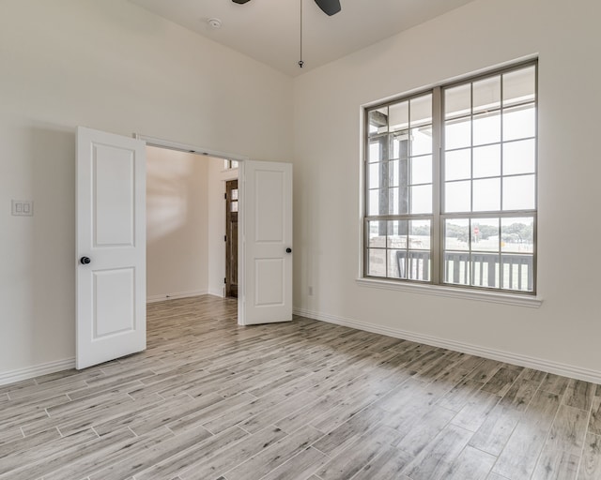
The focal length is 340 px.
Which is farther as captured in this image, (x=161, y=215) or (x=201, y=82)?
(x=161, y=215)

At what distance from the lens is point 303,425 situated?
213cm

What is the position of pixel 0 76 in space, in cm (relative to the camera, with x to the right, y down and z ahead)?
(-239, -131, 268)

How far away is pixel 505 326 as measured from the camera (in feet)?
10.4

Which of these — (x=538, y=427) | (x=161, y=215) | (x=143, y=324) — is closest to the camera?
(x=538, y=427)

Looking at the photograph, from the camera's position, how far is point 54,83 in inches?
115

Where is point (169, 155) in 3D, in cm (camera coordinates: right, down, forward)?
(-232, -150, 595)

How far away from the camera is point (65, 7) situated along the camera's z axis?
2980mm

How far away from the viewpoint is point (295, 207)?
498 cm

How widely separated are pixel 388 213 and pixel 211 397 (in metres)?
2.82

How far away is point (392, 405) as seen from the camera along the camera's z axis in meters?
2.38

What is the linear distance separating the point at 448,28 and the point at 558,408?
3573 millimetres

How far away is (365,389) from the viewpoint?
262 cm

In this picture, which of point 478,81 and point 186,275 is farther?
point 186,275

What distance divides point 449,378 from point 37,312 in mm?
3543

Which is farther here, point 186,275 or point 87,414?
point 186,275

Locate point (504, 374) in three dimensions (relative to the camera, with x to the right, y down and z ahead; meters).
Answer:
(1.76, 1.16, 2.89)

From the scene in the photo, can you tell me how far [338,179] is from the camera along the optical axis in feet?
14.6

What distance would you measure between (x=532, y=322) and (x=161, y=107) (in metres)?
4.24

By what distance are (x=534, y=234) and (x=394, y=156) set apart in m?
1.70

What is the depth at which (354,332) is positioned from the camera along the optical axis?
414 centimetres

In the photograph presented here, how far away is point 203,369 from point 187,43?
3522mm

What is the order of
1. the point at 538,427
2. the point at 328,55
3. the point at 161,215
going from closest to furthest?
the point at 538,427
the point at 328,55
the point at 161,215
